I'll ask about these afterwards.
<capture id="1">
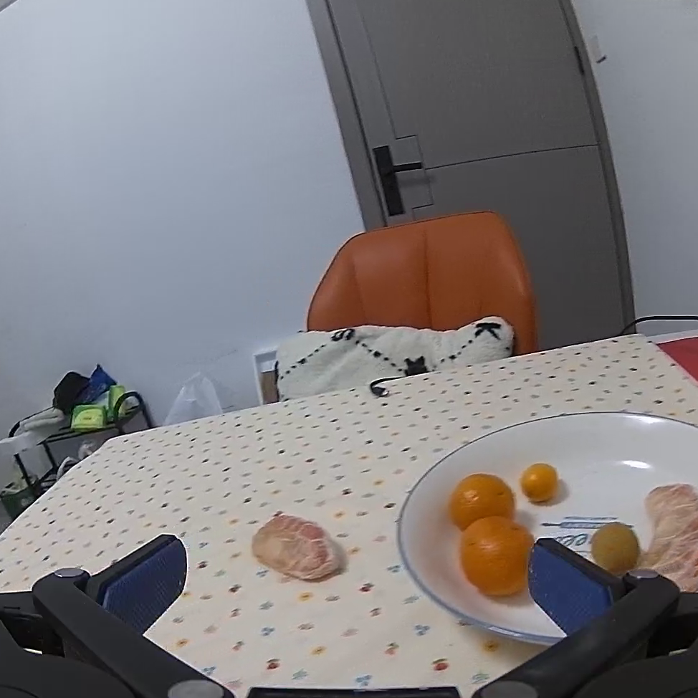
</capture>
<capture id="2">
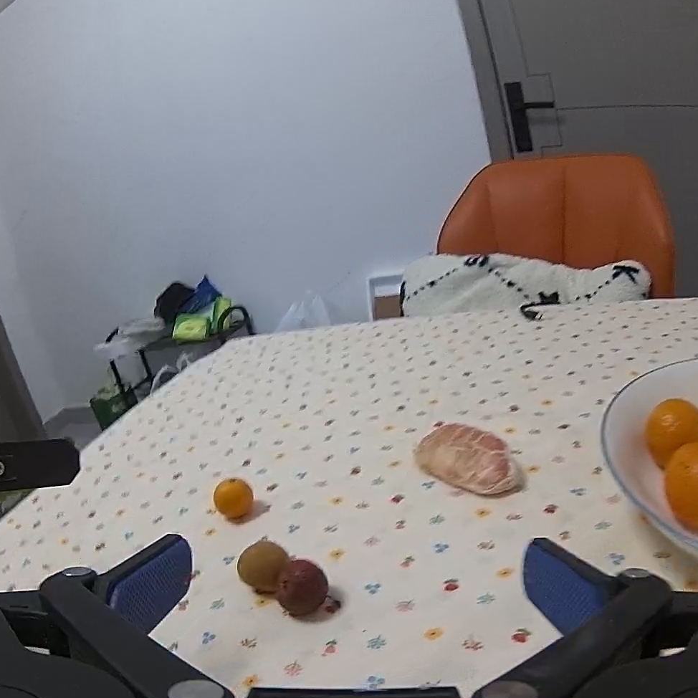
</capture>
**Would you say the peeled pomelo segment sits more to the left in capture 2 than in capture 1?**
no

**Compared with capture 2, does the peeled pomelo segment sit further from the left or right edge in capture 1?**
right

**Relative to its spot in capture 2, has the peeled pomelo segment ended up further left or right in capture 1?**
left

